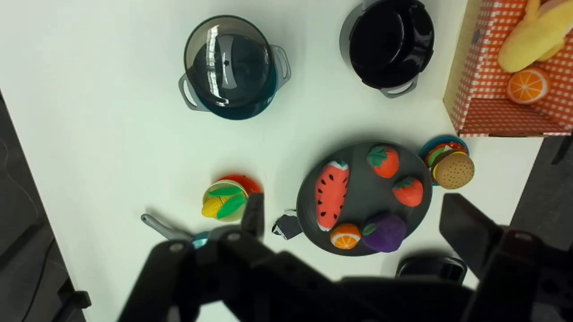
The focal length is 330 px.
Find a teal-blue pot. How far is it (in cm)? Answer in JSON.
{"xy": [244, 111], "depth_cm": 44.3}
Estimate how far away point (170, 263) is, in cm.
10.0
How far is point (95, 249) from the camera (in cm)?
64.0
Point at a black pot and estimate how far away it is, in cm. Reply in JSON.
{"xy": [389, 42], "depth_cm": 49.9}
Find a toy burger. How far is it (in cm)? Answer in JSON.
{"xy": [453, 170], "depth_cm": 54.7}
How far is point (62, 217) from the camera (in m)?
0.599
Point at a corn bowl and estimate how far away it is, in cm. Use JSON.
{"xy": [220, 201], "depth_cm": 55.3}
